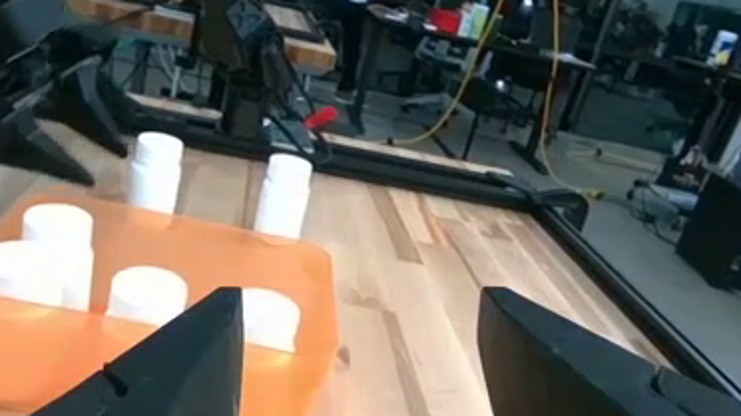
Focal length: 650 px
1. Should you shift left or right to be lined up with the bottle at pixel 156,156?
Going by the photo, left.
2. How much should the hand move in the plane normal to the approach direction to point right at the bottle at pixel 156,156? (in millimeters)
It's 136 mm to the left and 83 mm down.
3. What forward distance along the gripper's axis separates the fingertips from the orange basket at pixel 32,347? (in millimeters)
Estimated 158 mm.
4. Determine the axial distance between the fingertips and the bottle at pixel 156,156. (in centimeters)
About 40.4 cm, forward only.
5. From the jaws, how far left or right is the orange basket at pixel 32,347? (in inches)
Approximately 5.4 in to the left.
